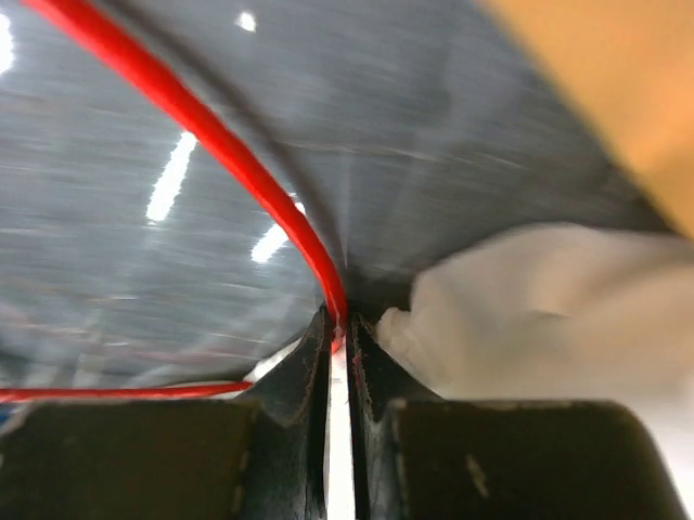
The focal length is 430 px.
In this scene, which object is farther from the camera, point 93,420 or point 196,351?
point 196,351

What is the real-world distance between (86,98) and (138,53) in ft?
0.056

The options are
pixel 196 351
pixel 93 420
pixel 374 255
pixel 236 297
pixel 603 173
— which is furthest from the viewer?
pixel 196 351

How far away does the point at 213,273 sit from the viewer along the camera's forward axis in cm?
13.0

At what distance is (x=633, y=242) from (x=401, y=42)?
0.081m

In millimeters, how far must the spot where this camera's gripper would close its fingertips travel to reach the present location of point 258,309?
29

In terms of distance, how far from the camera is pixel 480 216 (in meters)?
0.104

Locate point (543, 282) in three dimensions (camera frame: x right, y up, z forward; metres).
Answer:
(0.054, -0.006, 0.114)

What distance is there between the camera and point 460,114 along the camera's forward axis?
0.080 m

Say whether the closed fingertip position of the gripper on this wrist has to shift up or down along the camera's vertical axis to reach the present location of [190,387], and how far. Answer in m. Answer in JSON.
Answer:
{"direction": "down", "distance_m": 0.045}

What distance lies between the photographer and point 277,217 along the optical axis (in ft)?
0.326

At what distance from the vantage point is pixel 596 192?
0.096m

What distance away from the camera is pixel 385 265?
123 millimetres

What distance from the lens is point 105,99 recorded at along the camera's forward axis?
79mm

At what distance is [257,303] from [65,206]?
6.4cm

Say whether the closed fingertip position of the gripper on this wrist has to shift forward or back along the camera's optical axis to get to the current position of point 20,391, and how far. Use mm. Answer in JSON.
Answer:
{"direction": "forward", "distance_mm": 75}

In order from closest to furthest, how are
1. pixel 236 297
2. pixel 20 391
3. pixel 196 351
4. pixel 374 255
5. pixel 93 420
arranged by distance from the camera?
1. pixel 93 420
2. pixel 374 255
3. pixel 236 297
4. pixel 196 351
5. pixel 20 391

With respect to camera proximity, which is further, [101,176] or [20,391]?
[20,391]

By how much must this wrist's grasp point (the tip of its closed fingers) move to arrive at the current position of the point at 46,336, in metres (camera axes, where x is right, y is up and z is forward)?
(-0.123, -0.011, 0.026)

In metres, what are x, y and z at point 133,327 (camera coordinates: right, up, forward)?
(-0.083, -0.026, 0.166)

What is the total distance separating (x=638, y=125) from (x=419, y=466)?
0.078 metres

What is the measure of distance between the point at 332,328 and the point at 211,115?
0.247 ft

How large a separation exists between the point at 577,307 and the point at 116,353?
18.5cm

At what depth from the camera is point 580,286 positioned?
0.372ft

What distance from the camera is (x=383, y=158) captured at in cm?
9.0

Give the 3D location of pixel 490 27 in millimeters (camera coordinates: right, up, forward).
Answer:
(23, 37, 66)

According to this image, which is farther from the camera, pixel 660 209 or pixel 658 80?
pixel 660 209
